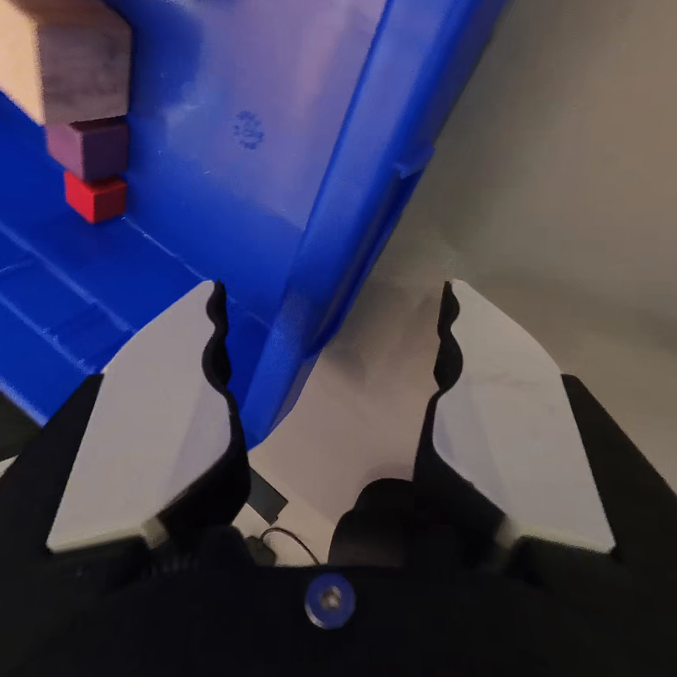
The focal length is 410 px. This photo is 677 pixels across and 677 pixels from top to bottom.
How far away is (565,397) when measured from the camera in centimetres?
8.4

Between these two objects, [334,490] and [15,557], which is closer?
[15,557]

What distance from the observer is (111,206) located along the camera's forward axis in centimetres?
21.6

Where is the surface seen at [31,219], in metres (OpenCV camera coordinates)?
(-0.163, -0.064, 0.211)

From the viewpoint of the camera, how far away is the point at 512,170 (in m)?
0.125

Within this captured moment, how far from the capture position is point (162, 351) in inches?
3.68

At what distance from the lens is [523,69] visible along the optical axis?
110mm

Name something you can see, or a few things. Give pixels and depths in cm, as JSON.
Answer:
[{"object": "tiny red cube", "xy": [95, 196], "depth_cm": 20.2}, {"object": "blue plastic bin", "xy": [374, 82], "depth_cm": 8.4}, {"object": "medium wooden cube", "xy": [52, 50], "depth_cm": 14.2}, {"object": "pale table", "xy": [637, 145], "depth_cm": 10.8}, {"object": "small purple cube", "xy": [87, 148], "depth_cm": 18.3}]

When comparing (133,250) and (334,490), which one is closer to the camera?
(133,250)

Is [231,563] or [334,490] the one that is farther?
[334,490]

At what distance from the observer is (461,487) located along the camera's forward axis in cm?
6.8

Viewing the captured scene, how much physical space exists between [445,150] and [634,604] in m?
0.123

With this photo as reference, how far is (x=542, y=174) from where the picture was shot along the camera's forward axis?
12.2 centimetres

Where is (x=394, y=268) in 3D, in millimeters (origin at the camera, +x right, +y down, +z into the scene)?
(23, -29, 167)

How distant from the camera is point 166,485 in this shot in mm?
67

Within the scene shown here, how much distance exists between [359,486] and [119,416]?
21.6 centimetres

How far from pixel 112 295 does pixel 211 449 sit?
0.538ft

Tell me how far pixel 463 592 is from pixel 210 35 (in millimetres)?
182
